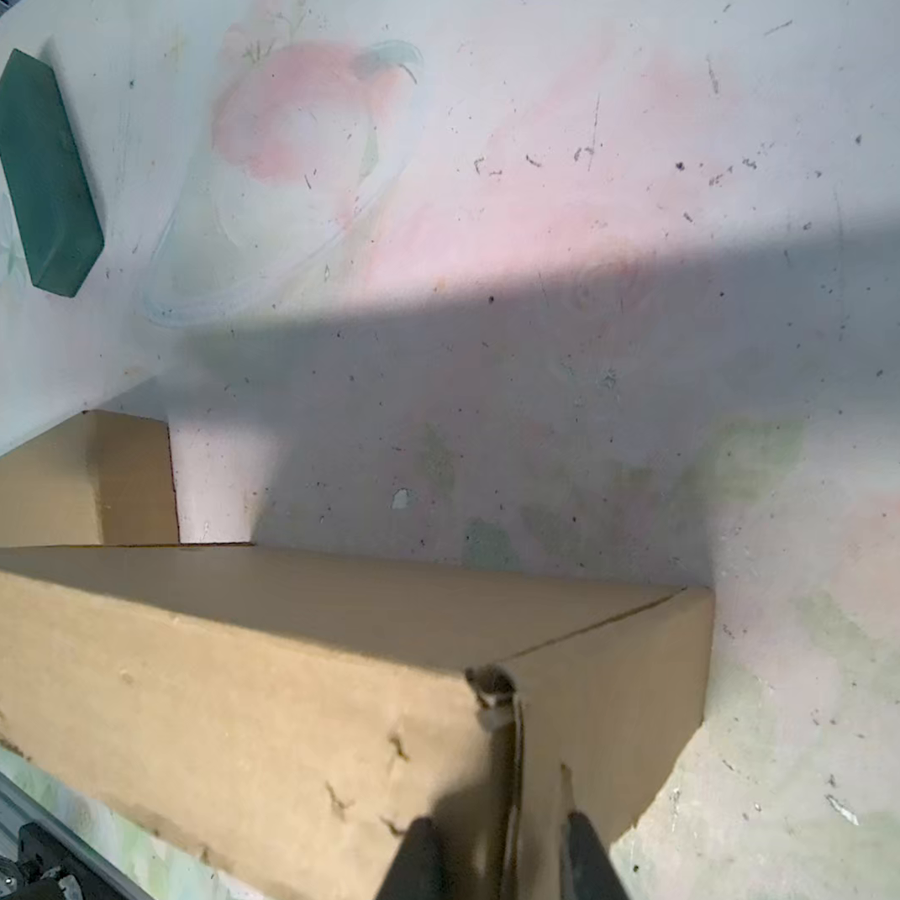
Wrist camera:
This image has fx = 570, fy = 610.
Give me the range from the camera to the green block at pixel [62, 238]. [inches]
18 inches.

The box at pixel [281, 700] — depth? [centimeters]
11 centimeters.

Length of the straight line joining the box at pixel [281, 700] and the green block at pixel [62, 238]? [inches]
20 inches.

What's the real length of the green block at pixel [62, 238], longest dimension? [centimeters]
20 centimeters.

